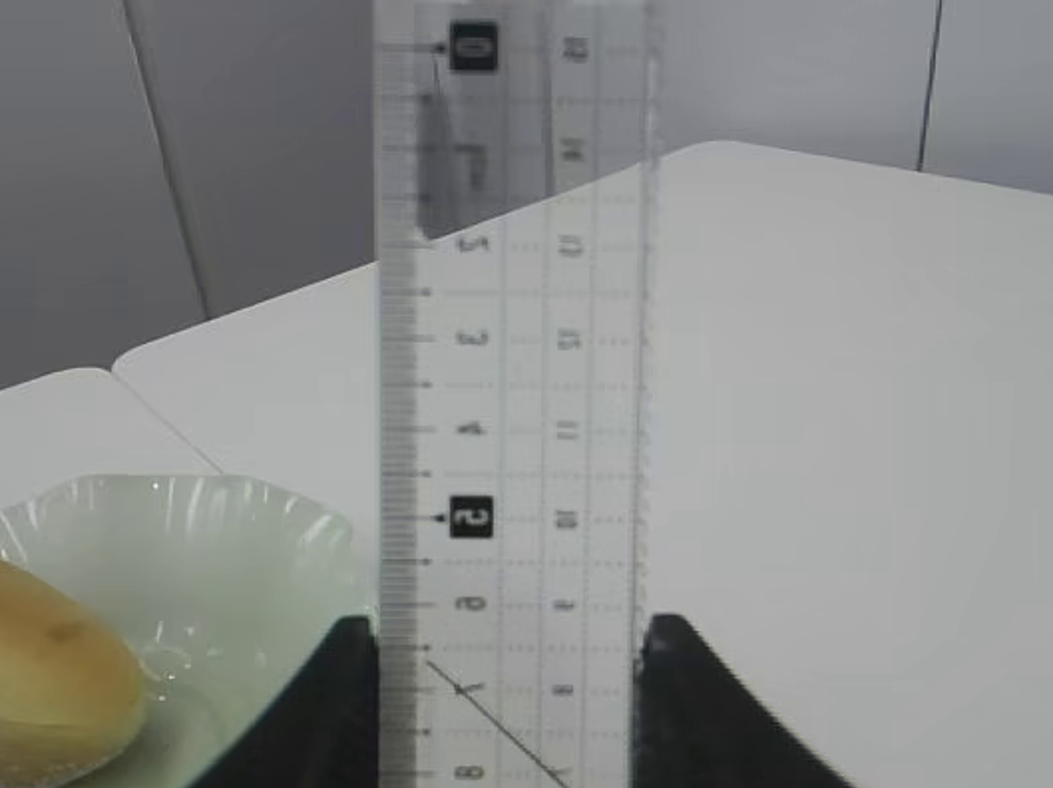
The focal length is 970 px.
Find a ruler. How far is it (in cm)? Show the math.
Location: (510, 456)
Opposite edges: (381, 477), (639, 477)
Size in the image = 639 - 381 = 258 px
True size ≈ 2.8 cm
Distance = focal length · true size / size in the image = 970 · 2.8 / 258 = 10.5 cm
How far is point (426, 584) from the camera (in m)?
0.11
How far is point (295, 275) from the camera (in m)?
1.16
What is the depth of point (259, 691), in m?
0.36
